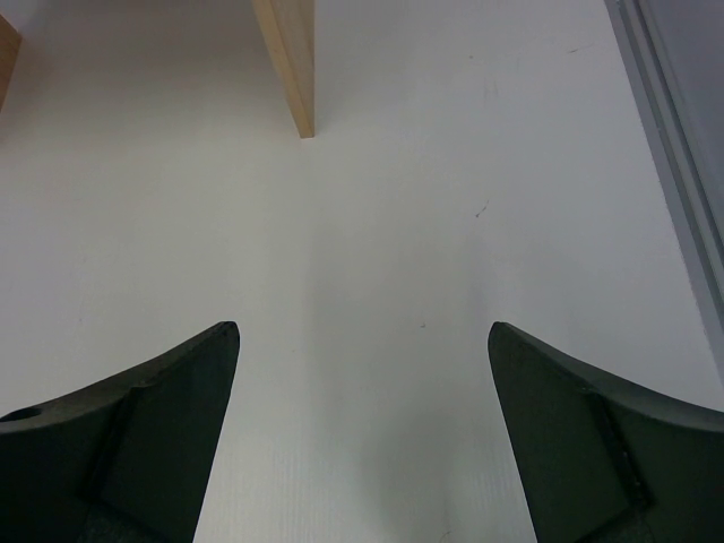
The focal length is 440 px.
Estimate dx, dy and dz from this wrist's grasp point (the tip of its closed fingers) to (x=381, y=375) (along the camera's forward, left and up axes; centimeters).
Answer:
(24.0, -1.5, -6.7)

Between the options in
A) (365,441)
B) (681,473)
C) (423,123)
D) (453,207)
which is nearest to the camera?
(681,473)

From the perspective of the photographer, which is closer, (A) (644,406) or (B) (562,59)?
(A) (644,406)

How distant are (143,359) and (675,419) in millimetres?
432

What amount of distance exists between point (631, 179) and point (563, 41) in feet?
0.60

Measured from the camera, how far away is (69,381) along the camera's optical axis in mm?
410

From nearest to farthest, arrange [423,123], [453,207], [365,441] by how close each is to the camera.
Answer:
[365,441] → [453,207] → [423,123]

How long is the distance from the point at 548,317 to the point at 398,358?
138 mm

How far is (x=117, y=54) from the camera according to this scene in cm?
54.5

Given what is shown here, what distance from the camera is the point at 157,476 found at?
94mm

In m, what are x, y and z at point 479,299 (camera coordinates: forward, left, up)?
(0.404, -0.103, -0.021)

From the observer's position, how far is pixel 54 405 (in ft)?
0.26

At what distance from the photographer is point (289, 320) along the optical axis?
41.2 centimetres

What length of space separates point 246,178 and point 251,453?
27.3cm

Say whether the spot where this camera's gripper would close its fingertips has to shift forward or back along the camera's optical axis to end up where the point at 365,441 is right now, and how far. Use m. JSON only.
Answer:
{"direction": "forward", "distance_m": 0.222}

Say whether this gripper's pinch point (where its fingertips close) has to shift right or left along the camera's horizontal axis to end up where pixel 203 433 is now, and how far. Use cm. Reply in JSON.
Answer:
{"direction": "left", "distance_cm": 4.2}

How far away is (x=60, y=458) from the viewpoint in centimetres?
6.4

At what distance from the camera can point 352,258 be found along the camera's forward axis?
0.43 meters

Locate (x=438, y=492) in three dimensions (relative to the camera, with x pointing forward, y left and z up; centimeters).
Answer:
(35.4, -5.8, -17.4)

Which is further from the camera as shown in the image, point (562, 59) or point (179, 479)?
point (562, 59)

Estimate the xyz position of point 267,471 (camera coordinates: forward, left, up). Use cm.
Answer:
(37.0, 8.3, -16.4)

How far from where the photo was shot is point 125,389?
3.50 inches

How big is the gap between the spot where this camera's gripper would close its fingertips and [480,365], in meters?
0.26

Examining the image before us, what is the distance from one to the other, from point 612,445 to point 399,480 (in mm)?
314

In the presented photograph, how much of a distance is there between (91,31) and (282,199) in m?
0.37

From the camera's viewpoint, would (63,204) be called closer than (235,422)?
No

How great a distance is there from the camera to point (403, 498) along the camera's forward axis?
1.165ft
